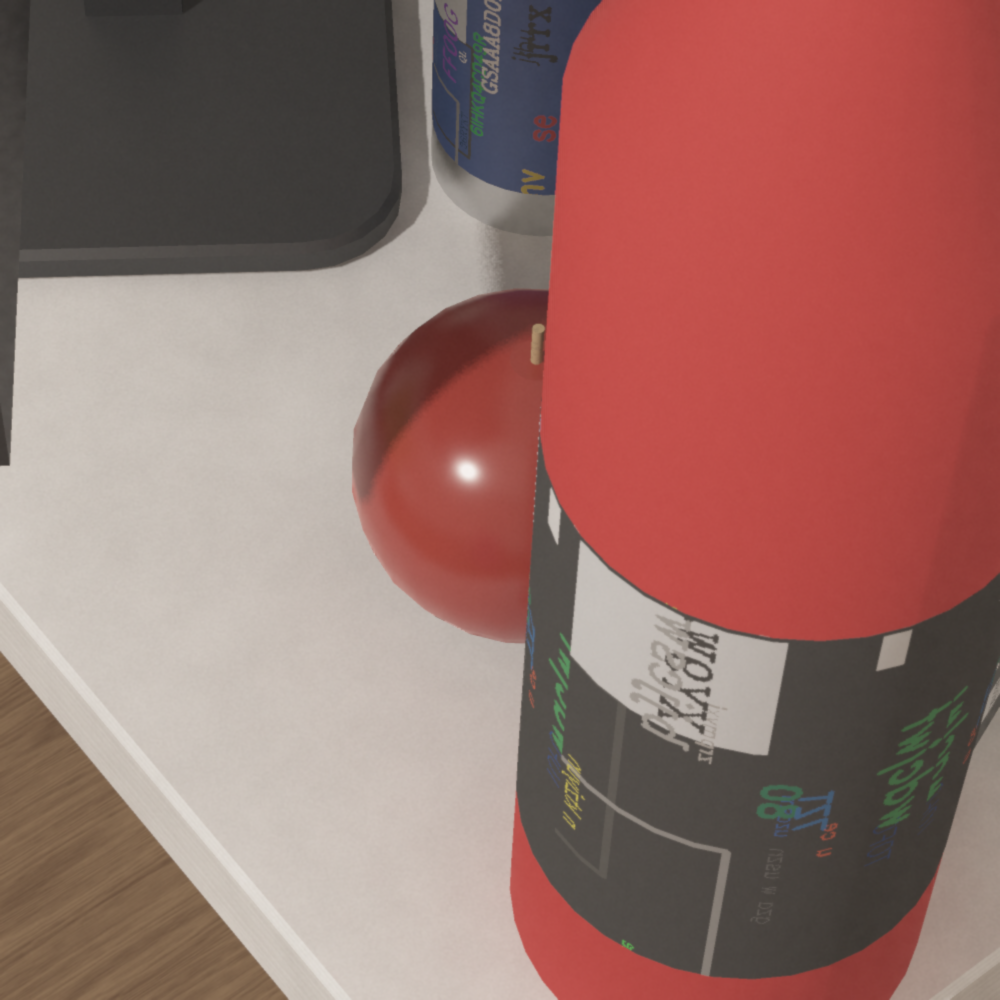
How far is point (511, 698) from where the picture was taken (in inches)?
26.56

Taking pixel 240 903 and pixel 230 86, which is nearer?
pixel 240 903

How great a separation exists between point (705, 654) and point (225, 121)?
0.304 m

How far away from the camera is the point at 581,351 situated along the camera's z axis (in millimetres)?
478

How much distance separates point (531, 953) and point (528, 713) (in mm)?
77

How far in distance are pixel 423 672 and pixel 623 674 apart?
15.9 centimetres

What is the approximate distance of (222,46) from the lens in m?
0.782

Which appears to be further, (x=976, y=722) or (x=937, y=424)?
(x=976, y=722)

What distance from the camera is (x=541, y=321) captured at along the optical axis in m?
0.648

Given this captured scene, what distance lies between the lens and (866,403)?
44.9 centimetres

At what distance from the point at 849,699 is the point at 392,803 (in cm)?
16.9

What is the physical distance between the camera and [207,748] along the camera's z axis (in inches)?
26.15

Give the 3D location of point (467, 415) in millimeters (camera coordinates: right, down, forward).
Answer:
(-7, -18, 635)

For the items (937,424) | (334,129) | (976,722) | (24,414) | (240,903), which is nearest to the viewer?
(937,424)

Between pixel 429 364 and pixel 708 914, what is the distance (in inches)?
5.55

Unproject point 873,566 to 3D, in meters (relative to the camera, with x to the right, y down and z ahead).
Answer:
(0.059, 0.011, 0.482)

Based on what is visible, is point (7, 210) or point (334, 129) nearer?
point (7, 210)

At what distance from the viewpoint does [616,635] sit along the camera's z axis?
1.699 ft

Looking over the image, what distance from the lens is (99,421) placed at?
0.719 m

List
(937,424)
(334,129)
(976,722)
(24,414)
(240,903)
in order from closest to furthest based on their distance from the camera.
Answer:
1. (937,424)
2. (976,722)
3. (240,903)
4. (24,414)
5. (334,129)

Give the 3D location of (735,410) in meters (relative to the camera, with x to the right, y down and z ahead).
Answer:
(0.035, -0.013, 0.456)

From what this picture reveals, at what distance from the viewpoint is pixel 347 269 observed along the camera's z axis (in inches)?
29.53

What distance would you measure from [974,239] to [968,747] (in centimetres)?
15.6
